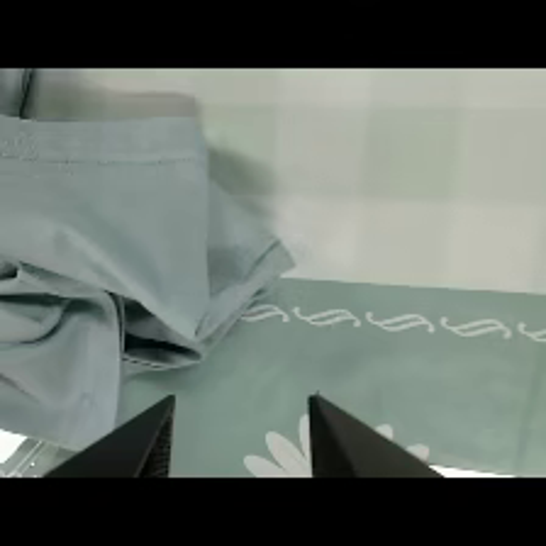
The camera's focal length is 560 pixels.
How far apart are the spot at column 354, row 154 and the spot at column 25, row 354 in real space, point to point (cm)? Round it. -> 21 cm.
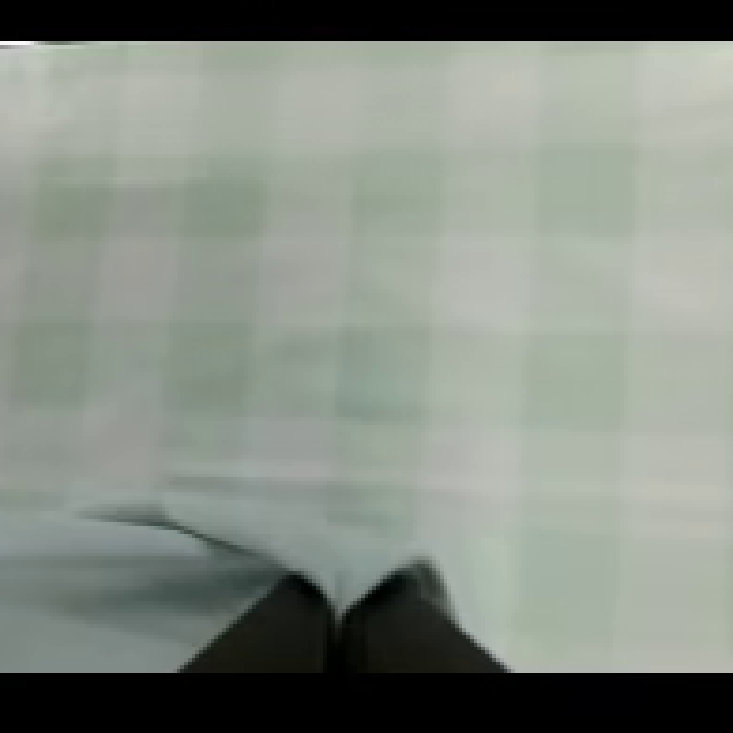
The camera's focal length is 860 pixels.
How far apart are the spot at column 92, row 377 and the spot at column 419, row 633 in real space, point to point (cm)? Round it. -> 28 cm.
